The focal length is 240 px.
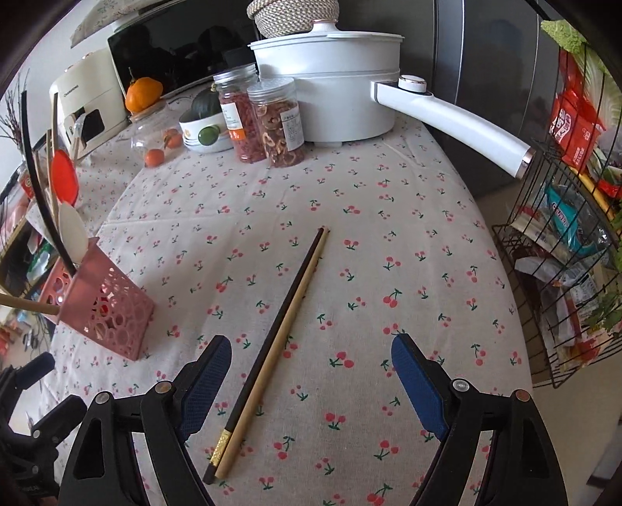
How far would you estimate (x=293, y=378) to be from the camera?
6.31 inches

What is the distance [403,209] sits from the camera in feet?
0.781

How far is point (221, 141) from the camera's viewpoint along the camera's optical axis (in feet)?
1.055

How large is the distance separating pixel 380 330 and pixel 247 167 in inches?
11.11

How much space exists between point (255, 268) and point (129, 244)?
0.681ft

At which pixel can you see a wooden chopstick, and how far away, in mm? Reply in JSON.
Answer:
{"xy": [272, 346], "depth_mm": 169}

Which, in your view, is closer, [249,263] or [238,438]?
[238,438]

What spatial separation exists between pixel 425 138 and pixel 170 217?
1.335ft

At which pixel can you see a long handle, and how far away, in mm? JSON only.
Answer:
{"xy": [463, 127], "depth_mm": 173}

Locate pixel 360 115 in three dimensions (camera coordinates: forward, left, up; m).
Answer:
(0.268, -0.064, 0.215)

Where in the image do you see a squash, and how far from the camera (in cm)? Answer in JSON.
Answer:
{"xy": [204, 132], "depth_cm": 27.2}

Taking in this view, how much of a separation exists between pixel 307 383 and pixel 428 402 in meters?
0.103

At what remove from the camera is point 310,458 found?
0.412 feet

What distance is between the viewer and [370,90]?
0.234m

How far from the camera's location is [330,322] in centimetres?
18.1

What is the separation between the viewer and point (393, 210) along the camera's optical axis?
0.784ft

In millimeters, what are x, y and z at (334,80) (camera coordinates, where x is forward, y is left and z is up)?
(220, -26, 235)

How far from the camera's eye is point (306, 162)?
30.3cm

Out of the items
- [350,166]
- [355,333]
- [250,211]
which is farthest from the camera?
[350,166]

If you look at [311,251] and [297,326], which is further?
[311,251]
